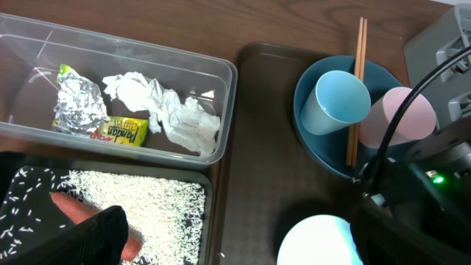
Query: Which side edge of the frame is the large round blue plate seen at column 324, row 146 closest to: left or right?
Result: Right.
Query: Which half of the picture would contain the pink cup seen at column 416, row 127, right or left, after a flip that keeps the top and bottom edges where they are?
Result: Left.
Query: Would pushing the pink cup seen at column 416, row 127 to the right, as seen from the camera, move it toward the light blue cup seen at column 337, row 105?
Result: No.
